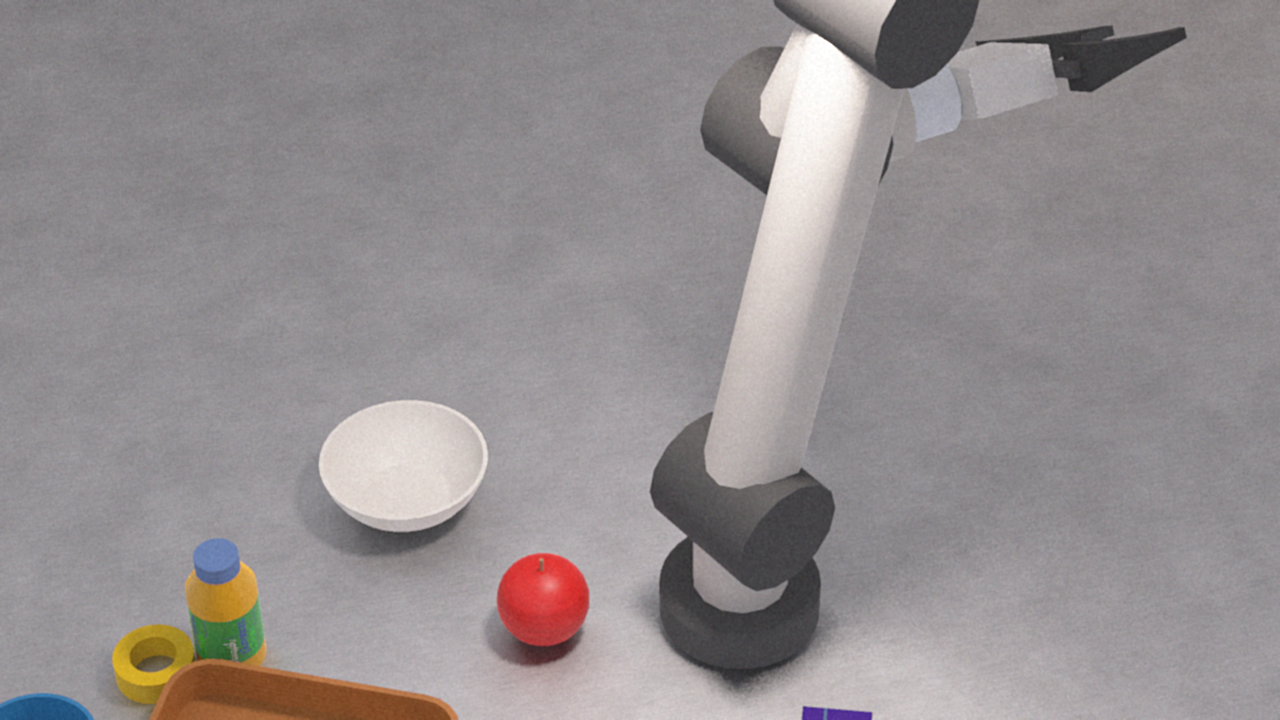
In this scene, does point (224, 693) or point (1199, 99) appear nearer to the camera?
point (224, 693)

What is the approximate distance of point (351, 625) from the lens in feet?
6.395

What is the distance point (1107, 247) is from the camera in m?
2.235

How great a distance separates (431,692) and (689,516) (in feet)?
0.711

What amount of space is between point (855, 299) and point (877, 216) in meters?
0.103

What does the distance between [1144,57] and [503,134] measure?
684mm

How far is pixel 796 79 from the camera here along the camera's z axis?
1.704 metres

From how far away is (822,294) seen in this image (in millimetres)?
1754

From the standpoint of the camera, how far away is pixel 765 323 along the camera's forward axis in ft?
5.808

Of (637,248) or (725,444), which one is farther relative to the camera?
(637,248)

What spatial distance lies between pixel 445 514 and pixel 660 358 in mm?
250

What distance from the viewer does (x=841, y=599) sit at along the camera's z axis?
196.3 centimetres

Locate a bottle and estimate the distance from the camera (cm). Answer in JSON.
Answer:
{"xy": [224, 605], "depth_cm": 186.7}

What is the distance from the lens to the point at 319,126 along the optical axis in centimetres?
235.6

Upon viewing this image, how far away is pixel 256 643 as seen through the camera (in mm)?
1906

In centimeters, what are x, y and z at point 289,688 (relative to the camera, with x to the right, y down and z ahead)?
(-23.4, 21.9, 188.0)

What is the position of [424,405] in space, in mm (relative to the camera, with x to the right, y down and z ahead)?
(-157, 33, 2051)

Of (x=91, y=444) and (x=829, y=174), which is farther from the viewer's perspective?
(x=91, y=444)
